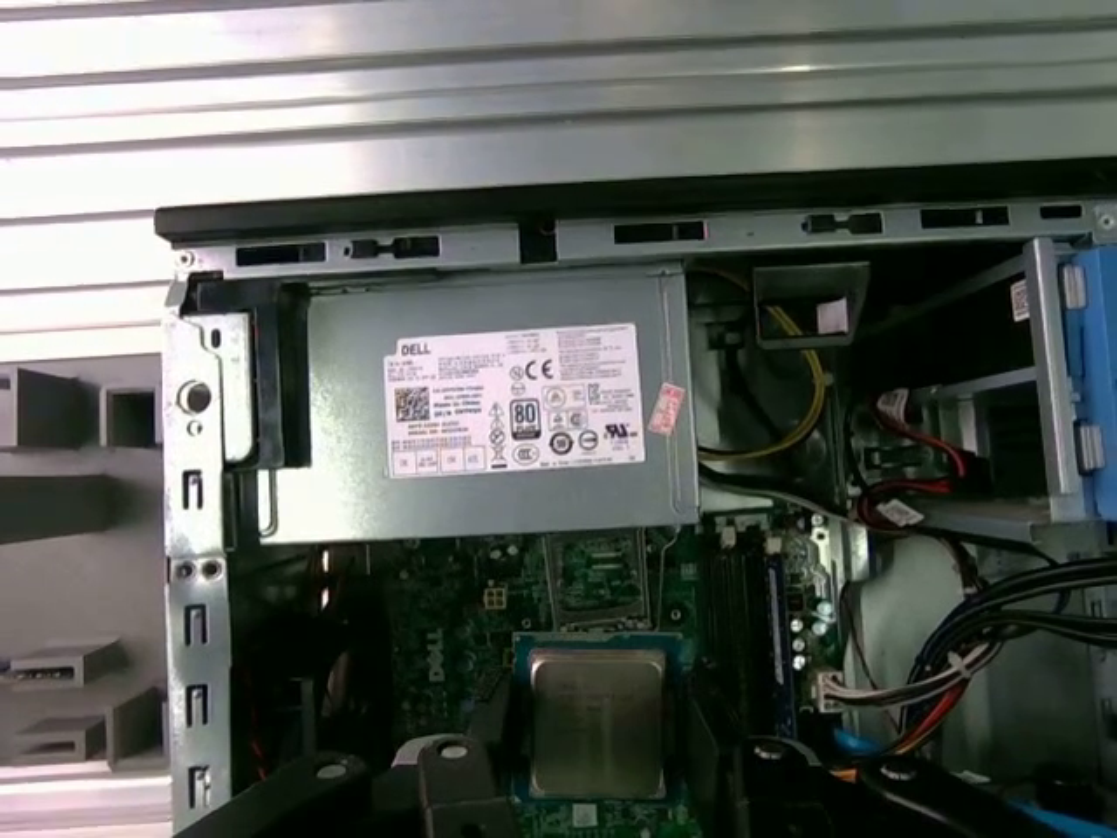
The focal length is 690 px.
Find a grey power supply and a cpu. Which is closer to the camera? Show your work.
Grey power supply: pixel (473, 402), depth ≈ 21.1 cm
Cpu: pixel (599, 721), depth ≈ 14.9 cm
Compare the depths: 14.9 < 21.1
Closer to the camera: cpu
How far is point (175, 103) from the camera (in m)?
0.382
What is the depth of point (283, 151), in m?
0.380
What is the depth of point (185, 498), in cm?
19.6
